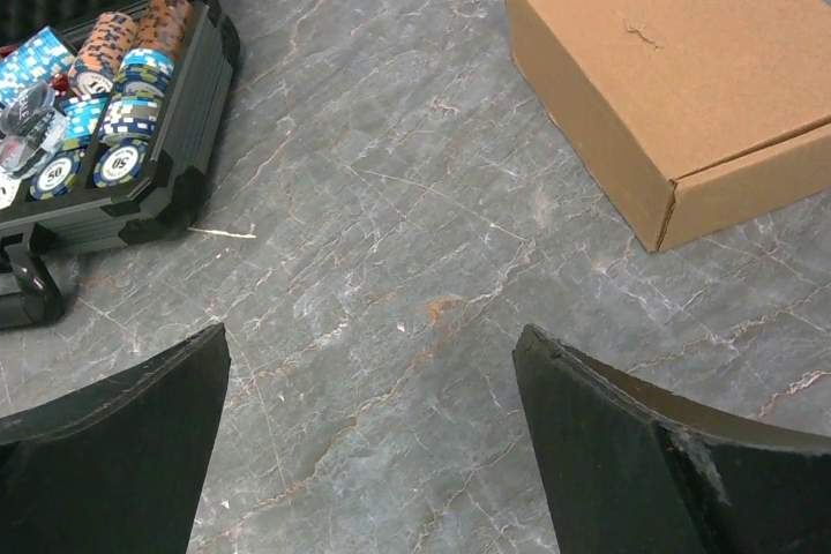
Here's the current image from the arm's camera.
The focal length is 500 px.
Q1. If I nudge the poker chip at (118,166) horizontally to decrease its separation from the gripper, does it move right or left?
A) right
B) left
A1. A) right

Q2. Would the poker chip at (118,166) mostly fit inside a crop of the image's right half?
A) yes
B) no
A2. B) no

Q3. Should the operator aim the camera further right or left to push the smaller brown cardboard box at (703,92) out of the frame sooner?
A) left
B) right
A3. A) left

